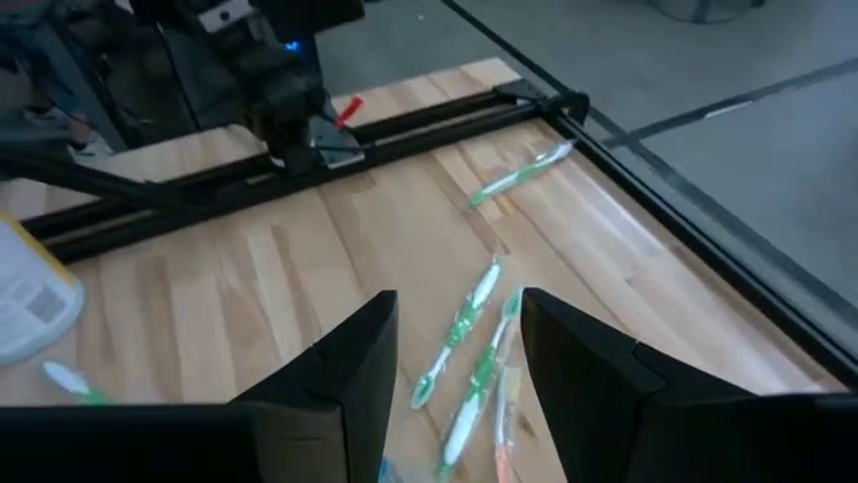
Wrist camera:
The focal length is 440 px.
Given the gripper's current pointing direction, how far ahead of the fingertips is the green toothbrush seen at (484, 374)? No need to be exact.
approximately 0.23 m
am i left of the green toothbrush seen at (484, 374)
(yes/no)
yes
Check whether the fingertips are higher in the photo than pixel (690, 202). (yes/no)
no
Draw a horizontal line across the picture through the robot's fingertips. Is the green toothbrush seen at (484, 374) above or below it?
below
